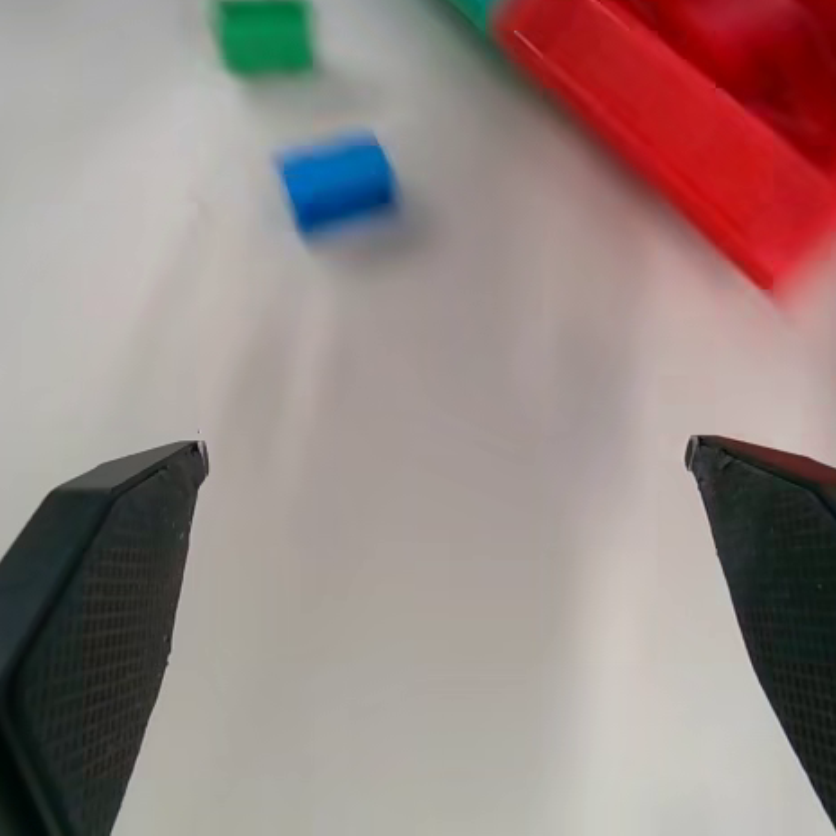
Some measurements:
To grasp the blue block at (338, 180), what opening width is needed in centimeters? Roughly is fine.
3 centimetres.
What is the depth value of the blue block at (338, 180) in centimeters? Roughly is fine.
21 centimetres.
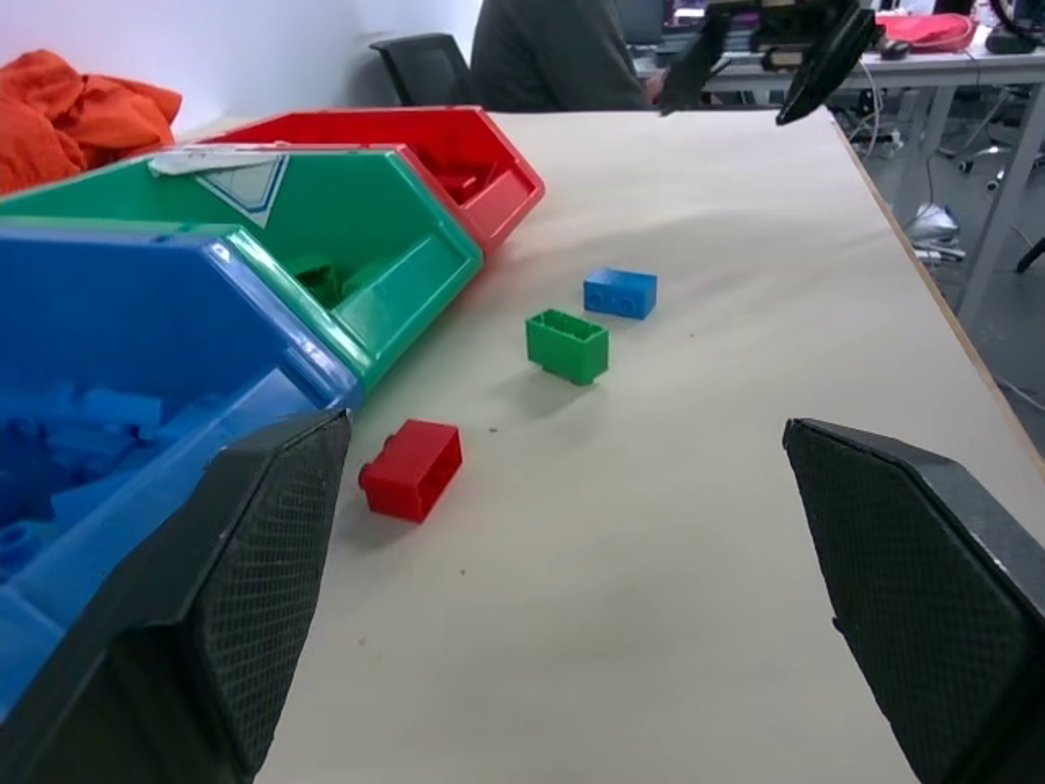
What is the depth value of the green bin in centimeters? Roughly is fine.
33 centimetres.
